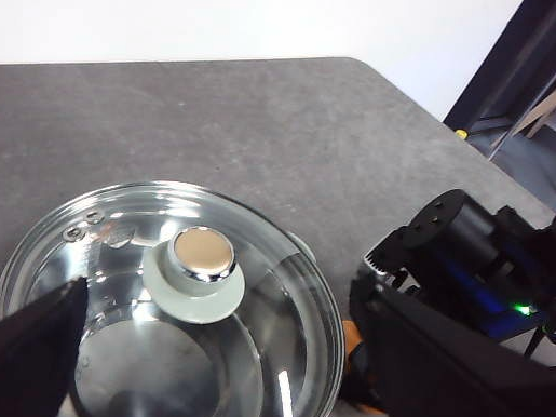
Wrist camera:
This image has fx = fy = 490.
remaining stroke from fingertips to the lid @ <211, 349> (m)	0.25
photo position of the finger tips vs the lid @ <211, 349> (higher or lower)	higher
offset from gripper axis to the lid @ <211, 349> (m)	left by 0.01, down by 0.22
